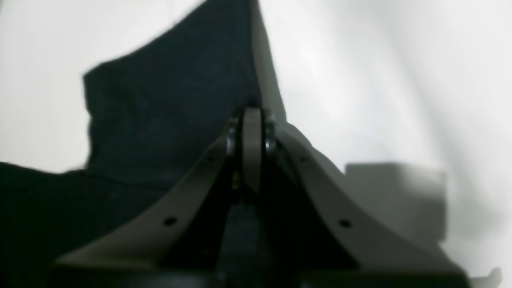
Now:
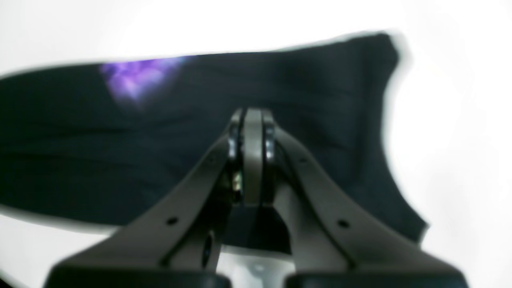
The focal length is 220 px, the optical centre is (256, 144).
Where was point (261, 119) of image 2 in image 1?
on the gripper
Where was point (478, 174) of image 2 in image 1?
out of view
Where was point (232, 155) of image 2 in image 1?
on the gripper
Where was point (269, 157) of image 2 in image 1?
moved
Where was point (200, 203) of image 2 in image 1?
on the gripper
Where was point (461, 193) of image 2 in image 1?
out of view
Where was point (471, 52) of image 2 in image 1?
out of view
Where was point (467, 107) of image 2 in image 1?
out of view
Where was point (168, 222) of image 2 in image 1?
on the gripper
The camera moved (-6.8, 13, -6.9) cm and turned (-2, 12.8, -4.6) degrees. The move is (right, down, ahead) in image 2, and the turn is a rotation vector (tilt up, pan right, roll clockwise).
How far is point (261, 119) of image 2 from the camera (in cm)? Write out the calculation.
Same point in image 1: it moves with the camera, so can't triangulate
Depth ≈ 10.5 cm
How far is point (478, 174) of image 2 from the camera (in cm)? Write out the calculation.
Same point in image 1: out of view, so can't triangulate
Depth ≈ 17.3 cm
